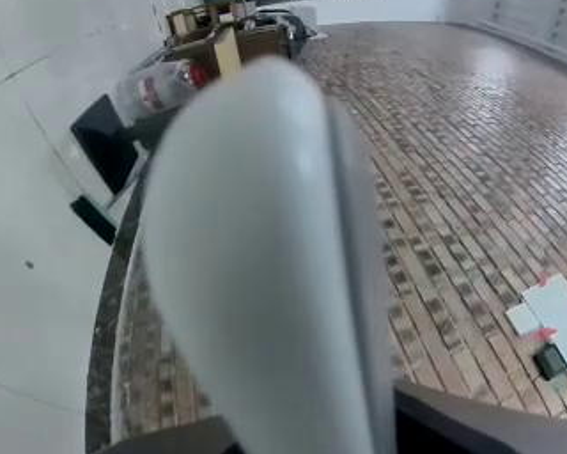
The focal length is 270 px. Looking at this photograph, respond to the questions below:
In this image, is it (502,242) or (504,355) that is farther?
(502,242)

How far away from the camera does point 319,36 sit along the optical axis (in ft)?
12.294

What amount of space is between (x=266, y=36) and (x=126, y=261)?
1.518 m

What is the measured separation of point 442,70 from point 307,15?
3000 millimetres

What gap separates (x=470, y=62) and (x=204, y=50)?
2.640m

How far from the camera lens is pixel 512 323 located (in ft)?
1.820

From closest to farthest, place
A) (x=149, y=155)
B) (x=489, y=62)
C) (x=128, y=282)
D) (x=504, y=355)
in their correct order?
1. (x=504, y=355)
2. (x=128, y=282)
3. (x=149, y=155)
4. (x=489, y=62)

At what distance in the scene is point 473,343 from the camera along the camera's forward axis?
0.566 m

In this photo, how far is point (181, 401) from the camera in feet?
2.245

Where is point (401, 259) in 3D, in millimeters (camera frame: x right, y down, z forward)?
(383, 106, 814)

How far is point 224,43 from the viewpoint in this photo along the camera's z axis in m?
0.892

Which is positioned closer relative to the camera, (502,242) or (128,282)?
(502,242)

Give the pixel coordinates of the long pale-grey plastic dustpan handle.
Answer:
(263, 281)

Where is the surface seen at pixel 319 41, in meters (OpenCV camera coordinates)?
(0.373, -2.604, 3.404)

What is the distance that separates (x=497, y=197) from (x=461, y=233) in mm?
299

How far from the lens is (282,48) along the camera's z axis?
161.8cm

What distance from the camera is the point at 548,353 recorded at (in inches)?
17.78

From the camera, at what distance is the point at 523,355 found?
19.20 inches
